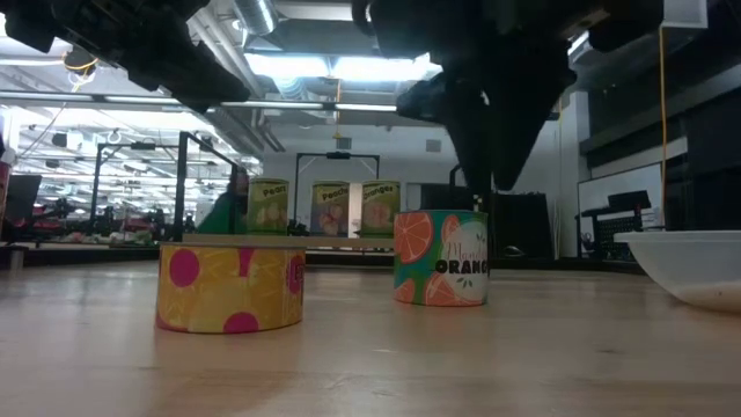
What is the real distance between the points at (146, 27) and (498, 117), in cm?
27.2
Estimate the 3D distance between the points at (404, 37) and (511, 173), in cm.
10.6
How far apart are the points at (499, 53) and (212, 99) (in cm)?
25.8
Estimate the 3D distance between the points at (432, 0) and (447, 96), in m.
0.070
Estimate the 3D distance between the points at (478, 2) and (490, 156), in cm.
9.8
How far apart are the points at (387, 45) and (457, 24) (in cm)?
4.6
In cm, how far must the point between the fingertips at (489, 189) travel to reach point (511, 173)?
1.9
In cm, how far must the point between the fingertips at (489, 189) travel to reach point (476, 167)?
2.1
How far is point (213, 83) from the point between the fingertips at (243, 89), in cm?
2.5
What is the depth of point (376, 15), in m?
0.238
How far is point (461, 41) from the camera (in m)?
0.244
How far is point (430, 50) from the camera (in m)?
0.265
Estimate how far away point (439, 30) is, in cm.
23.6
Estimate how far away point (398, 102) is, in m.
0.318
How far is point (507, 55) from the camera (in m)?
0.205
